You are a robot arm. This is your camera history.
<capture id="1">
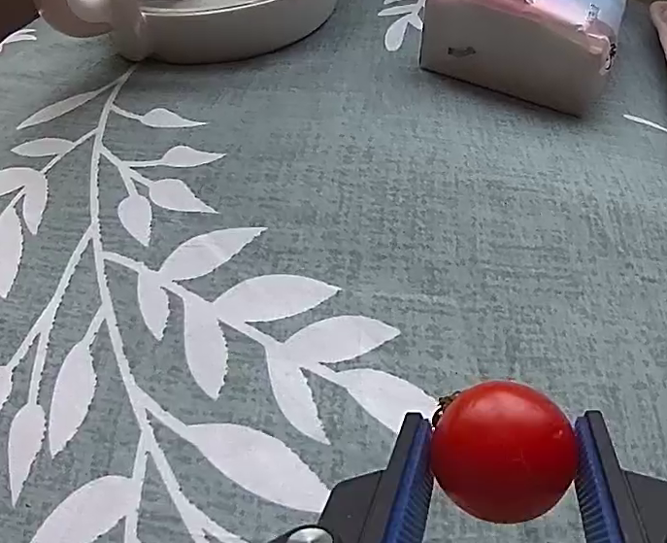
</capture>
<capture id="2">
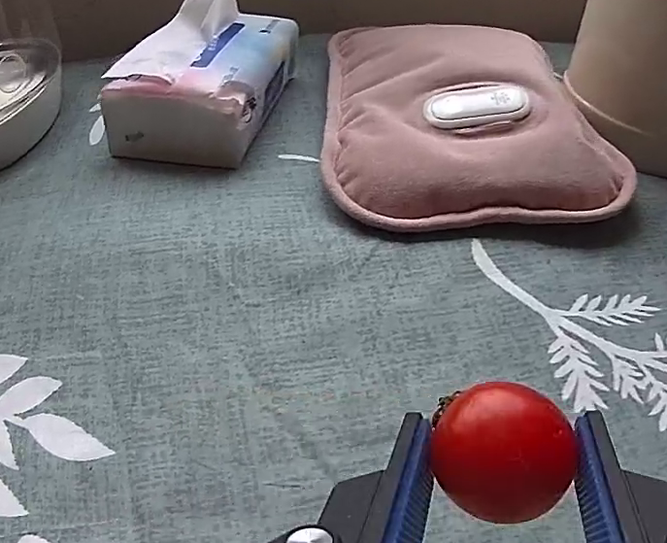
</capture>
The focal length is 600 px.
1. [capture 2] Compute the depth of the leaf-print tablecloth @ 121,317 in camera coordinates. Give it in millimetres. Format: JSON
{"result_mm": 254}
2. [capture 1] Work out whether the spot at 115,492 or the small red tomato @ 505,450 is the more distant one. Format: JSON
{"result": "spot at 115,492"}
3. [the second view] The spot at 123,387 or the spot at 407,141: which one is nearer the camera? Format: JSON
{"result": "spot at 123,387"}
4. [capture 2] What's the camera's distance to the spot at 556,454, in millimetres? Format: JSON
{"result_mm": 104}
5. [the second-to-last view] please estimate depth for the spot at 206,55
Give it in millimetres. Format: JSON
{"result_mm": 301}
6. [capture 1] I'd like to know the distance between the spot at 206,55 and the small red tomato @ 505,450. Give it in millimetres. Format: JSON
{"result_mm": 266}
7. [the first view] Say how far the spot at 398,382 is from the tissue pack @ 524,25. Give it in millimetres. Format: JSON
{"result_mm": 183}
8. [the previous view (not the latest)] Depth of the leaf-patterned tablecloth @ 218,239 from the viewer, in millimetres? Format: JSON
{"result_mm": 203}
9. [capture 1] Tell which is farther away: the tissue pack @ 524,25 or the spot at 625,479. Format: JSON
{"result": "tissue pack @ 524,25"}
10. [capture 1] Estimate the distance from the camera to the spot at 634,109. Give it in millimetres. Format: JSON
{"result_mm": 277}
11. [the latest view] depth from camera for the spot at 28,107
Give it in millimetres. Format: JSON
{"result_mm": 354}
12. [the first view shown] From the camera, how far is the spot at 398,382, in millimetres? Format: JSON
{"result_mm": 165}
